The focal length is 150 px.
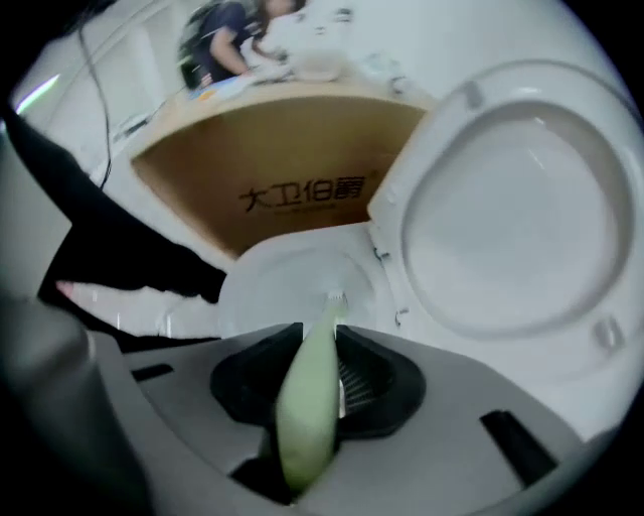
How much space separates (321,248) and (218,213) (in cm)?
30.8

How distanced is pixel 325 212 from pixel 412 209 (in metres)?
0.286

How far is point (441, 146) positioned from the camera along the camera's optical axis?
141mm

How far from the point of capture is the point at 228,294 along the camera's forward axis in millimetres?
312

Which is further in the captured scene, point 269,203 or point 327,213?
point 327,213

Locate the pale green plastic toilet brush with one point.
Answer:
[307, 413]

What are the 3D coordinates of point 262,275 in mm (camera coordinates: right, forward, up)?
(-155, 377, -56)

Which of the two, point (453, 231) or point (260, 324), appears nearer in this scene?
point (453, 231)

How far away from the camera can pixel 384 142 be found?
276 millimetres

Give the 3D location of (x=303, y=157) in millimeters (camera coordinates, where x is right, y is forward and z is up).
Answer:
(-40, 294, 208)

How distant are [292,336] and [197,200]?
42.0 centimetres

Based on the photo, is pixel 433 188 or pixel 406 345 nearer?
pixel 406 345

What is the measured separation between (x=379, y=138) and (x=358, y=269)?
309 millimetres

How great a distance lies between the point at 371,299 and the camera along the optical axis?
353 mm

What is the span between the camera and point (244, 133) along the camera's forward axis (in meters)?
0.217

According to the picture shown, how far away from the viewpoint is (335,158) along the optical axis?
1.010 ft

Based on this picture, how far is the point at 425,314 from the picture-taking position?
210 mm

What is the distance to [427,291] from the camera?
0.211 m
